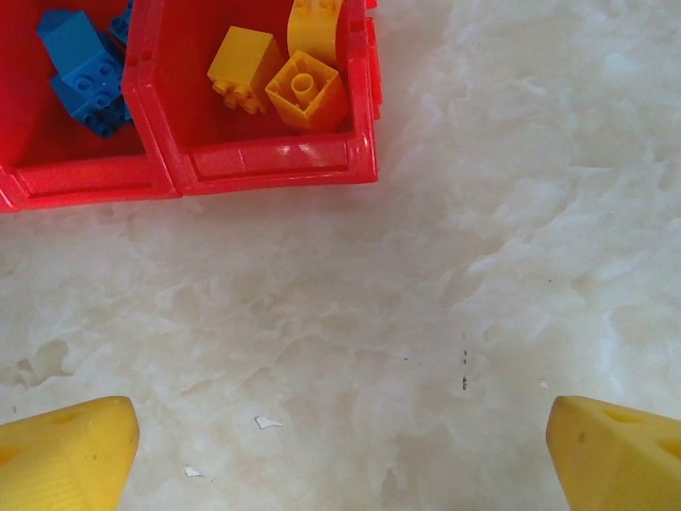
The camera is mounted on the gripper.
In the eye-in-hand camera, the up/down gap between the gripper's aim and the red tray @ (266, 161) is 0.020m up.
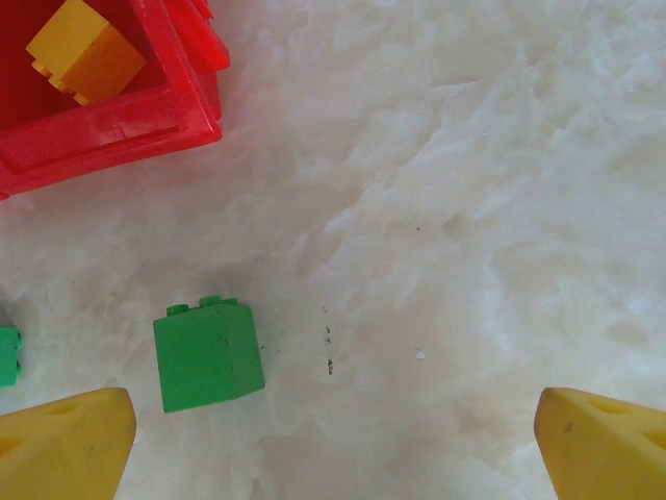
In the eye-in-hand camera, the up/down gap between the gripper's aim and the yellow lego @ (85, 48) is 0.077m up.
